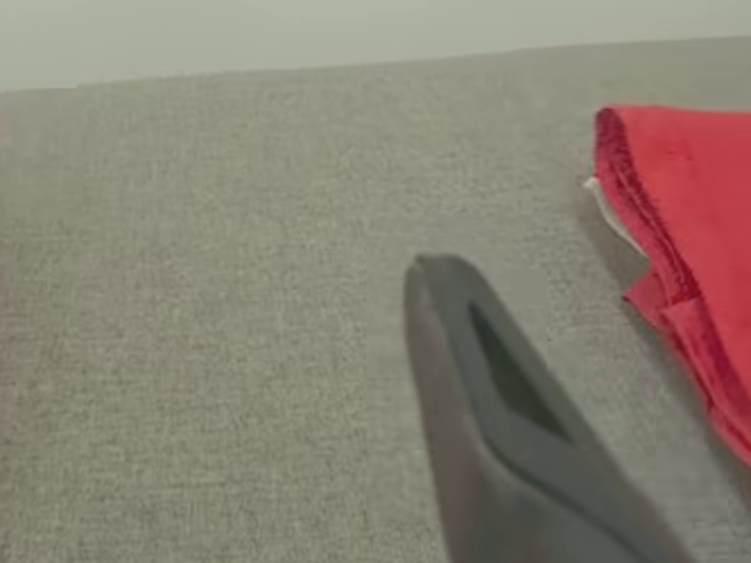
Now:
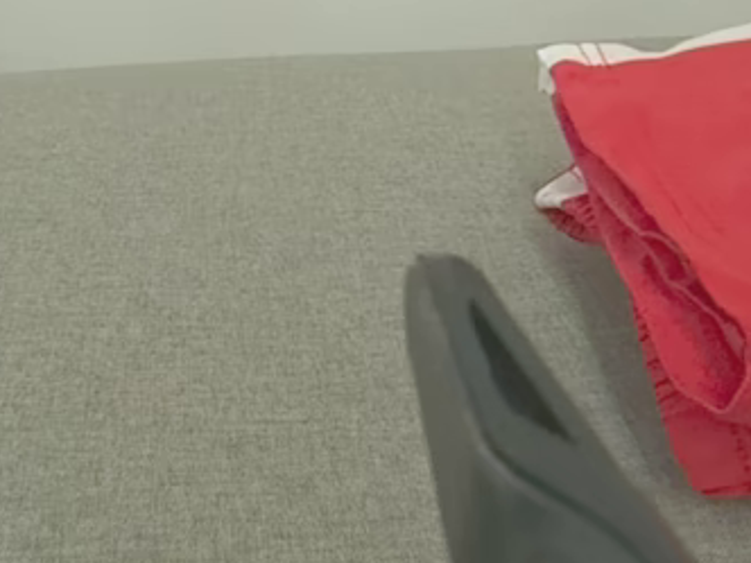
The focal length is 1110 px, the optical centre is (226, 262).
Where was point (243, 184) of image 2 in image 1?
[163, 220]
